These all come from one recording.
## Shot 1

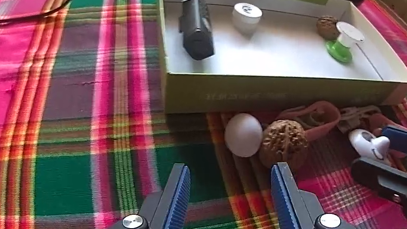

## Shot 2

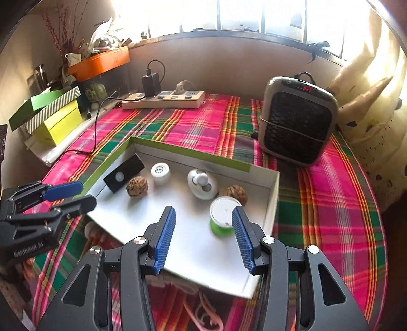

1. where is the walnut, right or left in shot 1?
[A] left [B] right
B
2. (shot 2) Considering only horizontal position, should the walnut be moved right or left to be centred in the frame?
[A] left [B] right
B
